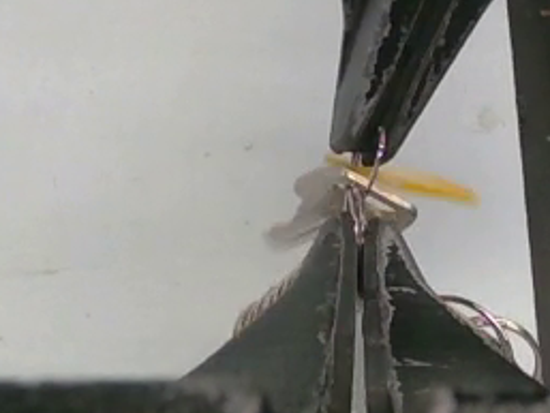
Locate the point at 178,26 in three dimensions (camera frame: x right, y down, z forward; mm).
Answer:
(-51, -96, 449)

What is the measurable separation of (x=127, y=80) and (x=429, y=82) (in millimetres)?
299

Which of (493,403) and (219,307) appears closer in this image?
(493,403)

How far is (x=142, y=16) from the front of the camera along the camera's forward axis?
453mm

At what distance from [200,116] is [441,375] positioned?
1.162 feet

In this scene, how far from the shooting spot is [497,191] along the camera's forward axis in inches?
15.61

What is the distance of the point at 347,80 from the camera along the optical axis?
0.17 m

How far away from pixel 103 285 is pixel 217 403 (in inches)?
14.38

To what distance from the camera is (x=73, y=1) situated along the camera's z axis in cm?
46.0

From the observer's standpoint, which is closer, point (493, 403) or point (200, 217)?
point (493, 403)

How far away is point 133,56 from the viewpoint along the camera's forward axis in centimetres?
44.3

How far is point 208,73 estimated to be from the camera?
1.430ft

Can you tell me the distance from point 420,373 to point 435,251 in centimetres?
31.0

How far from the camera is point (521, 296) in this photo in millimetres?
375

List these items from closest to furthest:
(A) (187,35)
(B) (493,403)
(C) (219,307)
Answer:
(B) (493,403) < (C) (219,307) < (A) (187,35)

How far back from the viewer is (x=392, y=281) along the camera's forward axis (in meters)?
0.11

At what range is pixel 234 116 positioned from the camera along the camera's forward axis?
425 millimetres

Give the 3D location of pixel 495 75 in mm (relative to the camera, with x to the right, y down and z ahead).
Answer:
(115, -68, 423)

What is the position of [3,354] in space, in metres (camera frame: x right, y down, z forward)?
(-0.116, 0.063, 0.382)

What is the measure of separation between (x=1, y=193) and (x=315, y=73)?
164 mm

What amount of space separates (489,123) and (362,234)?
0.966ft

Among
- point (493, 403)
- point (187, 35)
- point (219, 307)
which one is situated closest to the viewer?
point (493, 403)
